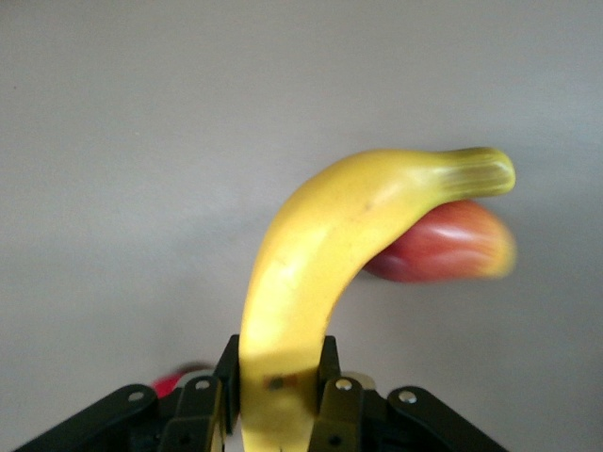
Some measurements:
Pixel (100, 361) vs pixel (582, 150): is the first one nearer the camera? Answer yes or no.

no

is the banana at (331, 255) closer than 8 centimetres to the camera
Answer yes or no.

no

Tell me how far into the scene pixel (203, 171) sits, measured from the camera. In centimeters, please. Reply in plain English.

The depth of pixel (203, 171) is 31.1 centimetres.

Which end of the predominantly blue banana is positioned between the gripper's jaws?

The banana is predominantly yellow rather than blue.

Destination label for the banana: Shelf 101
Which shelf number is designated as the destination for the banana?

The banana is designated for shelf 101.

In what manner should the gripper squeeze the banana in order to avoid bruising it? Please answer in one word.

Gently

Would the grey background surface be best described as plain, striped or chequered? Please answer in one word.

Plain

